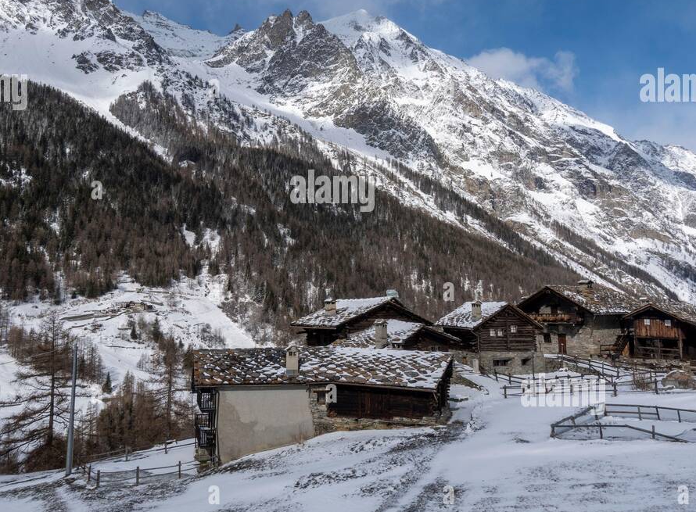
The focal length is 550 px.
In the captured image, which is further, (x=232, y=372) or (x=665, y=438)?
(x=232, y=372)

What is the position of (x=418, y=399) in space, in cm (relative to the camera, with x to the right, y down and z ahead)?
(415, 845, 3327)

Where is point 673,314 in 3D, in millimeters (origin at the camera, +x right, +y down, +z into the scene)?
(31454, 5636, 54714)

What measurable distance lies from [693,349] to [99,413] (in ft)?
201

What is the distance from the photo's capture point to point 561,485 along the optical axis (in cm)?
1642

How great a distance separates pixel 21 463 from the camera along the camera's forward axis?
42292mm

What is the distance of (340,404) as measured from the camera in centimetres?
3344

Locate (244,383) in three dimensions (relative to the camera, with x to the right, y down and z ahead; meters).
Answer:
(-6.11, 7.46, 32.61)

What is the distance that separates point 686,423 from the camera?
78.1 ft

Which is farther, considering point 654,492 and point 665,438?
point 665,438

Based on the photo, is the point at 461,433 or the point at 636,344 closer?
the point at 461,433

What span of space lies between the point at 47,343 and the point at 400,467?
48603mm

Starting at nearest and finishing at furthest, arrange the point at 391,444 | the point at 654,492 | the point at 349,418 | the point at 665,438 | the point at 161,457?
the point at 654,492 < the point at 665,438 < the point at 391,444 < the point at 349,418 < the point at 161,457

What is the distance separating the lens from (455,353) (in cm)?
5909

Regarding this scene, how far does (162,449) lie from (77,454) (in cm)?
883

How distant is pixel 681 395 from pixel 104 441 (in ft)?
152

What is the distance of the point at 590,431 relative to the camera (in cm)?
2375

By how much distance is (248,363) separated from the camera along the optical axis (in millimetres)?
35291

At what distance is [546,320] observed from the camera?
60586 mm

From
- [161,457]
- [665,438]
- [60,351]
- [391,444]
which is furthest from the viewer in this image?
[60,351]

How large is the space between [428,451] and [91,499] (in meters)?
15.8

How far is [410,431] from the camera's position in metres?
31.6

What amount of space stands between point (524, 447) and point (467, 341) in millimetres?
37488
